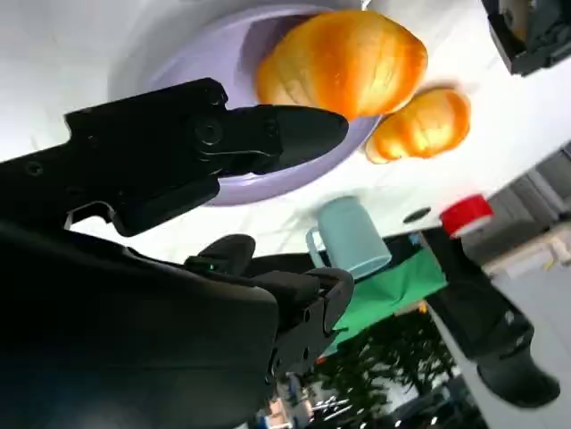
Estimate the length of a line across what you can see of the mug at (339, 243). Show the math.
True size ~ 9.3 cm
Endpoints: (312, 259), (373, 225)
Size in the image = sqrt((373 - 312)**2 + (259 - 225)**2) = 70 px
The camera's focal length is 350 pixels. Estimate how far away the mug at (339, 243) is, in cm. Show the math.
Depth = focal length * true size / size in the image = 350 * 9.3 / 70 = 46.5 cm
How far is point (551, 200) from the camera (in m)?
1.70
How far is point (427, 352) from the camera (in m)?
4.34
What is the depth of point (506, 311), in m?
1.27
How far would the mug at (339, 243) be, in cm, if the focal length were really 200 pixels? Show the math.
Depth = focal length * true size / size in the image = 200 * 9.3 / 70 = 26.6 cm
